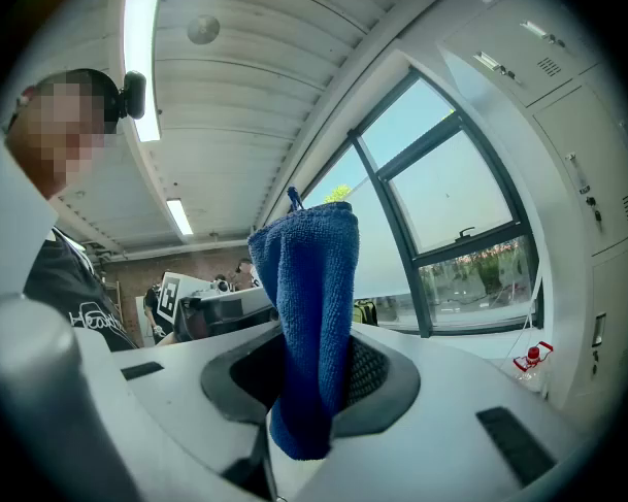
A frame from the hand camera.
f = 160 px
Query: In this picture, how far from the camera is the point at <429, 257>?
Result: 3.6 feet
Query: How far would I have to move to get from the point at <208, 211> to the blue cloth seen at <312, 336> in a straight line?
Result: 11.1 feet
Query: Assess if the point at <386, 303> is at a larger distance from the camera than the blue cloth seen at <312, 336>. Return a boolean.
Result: true
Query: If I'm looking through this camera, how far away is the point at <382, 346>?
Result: 0.2 feet
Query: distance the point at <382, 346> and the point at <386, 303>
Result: 6.1 feet
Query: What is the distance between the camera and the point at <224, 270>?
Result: 12.2 feet
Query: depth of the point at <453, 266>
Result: 3.3 feet
